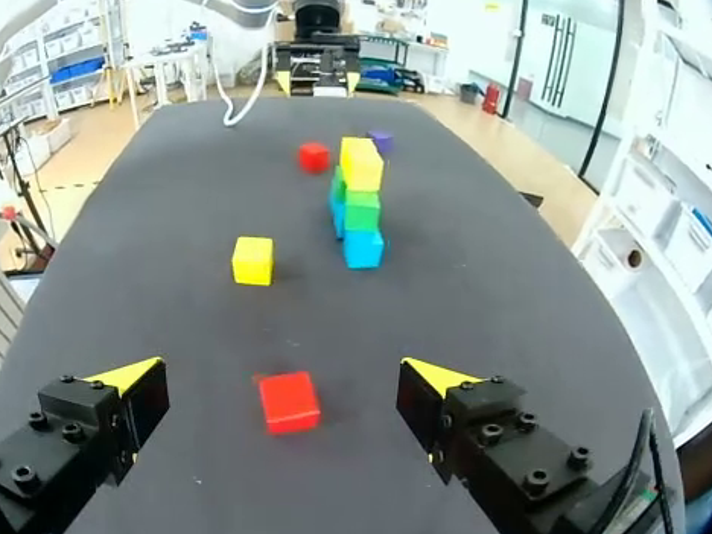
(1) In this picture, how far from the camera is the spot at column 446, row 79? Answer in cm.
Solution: 432.4 cm
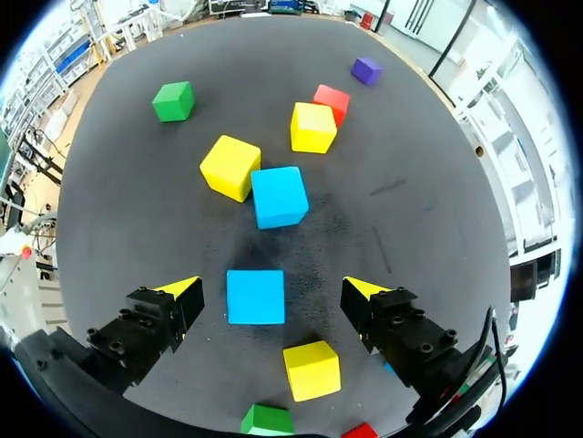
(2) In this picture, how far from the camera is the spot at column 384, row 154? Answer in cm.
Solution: 16.6 cm
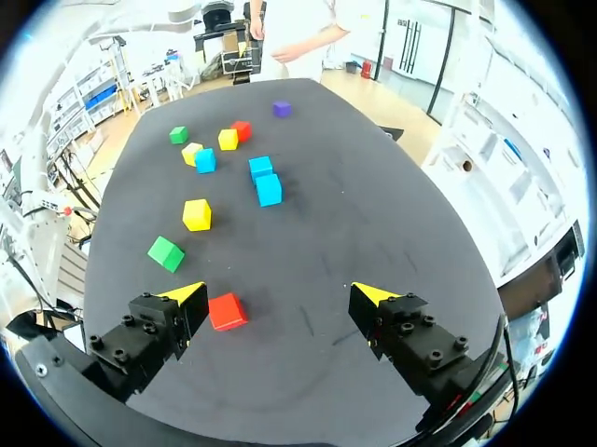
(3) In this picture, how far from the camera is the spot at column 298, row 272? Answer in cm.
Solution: 22.2 cm
